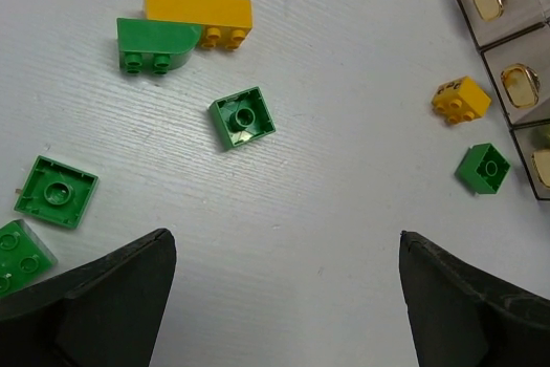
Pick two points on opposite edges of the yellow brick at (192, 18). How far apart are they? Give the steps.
Physical size ≈ 6.3 cm
Endpoints: (146, 13), (252, 26)
Size in the image = √((252 - 146)² + (26 - 13)²) = 107 px
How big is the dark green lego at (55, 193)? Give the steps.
Physical size ≈ 3.2 cm
Endpoints: (46, 220), (66, 166)
Size in the image = √((66 - 46)² + (220 - 166)²) = 58 px
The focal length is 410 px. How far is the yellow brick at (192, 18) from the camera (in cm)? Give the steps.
Depth = focal length · physical size / size in the image = 410 · 6.3 / 107 = 24.1 cm
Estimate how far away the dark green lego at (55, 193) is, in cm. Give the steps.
Depth = focal length · physical size / size in the image = 410 · 3.2 / 58 = 22.6 cm
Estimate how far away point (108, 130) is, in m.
0.254
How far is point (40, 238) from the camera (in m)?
0.239
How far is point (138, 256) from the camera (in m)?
0.117
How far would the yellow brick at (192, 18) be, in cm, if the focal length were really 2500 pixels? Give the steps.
Depth = focal length · physical size / size in the image = 2500 · 6.3 / 107 = 147.2 cm
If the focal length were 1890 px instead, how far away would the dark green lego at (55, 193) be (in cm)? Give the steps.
Depth = focal length · physical size / size in the image = 1890 · 3.2 / 58 = 104.3 cm
